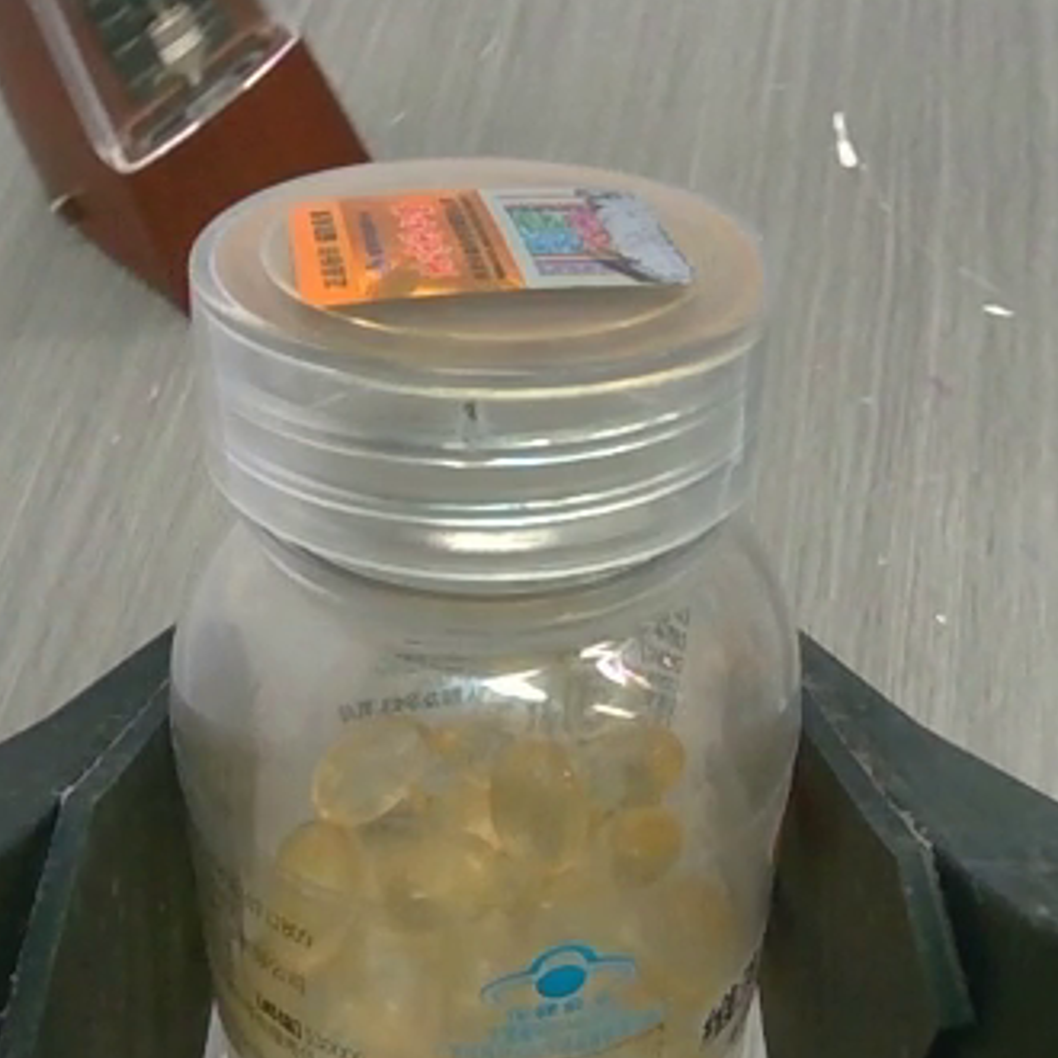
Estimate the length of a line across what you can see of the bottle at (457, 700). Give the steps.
Physical size ≈ 4.8 cm
Edge pixels: (174, 700), (796, 700)
Size in the image = 796 − 174 = 622 px
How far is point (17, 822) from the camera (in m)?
0.087
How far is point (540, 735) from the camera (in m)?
0.094
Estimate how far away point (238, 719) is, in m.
0.101
